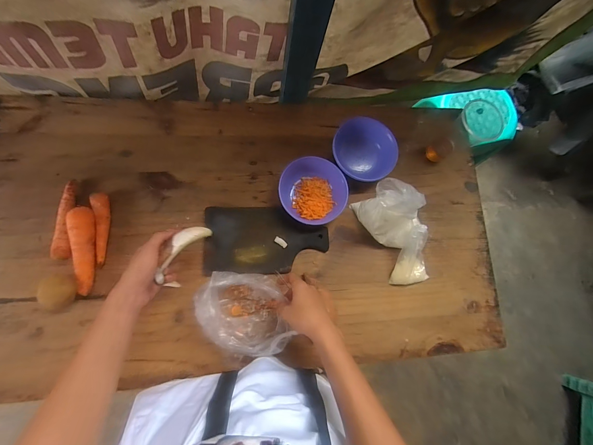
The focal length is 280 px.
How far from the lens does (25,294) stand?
1.835 feet

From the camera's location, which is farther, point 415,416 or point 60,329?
point 415,416

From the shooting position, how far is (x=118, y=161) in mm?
616

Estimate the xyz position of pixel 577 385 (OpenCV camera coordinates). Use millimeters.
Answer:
(1770, 1022, 1765)

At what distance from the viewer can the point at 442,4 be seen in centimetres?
60.8

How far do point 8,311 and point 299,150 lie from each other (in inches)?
25.98

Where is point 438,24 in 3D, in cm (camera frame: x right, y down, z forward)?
(33.8, -46.9, 66.6)

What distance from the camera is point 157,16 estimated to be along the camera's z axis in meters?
0.502

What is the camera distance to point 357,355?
23.75 inches

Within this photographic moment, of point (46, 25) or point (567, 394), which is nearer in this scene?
point (46, 25)

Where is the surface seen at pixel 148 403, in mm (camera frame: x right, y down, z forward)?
(-234, 286, 444)

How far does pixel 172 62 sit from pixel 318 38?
338 mm

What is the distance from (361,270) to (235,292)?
0.283m

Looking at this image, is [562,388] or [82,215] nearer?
[82,215]

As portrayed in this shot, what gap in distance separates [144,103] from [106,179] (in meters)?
0.211

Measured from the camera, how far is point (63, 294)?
1.683 feet

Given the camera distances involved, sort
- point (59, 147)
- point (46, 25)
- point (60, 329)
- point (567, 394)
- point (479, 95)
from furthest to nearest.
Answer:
point (567, 394) → point (479, 95) → point (59, 147) → point (60, 329) → point (46, 25)

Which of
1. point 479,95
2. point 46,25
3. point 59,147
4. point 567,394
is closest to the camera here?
point 46,25

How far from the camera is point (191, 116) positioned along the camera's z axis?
0.671m

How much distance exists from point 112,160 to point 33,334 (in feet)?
1.209

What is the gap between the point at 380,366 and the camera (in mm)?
1560

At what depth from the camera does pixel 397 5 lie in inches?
23.27

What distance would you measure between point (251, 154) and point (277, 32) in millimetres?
254
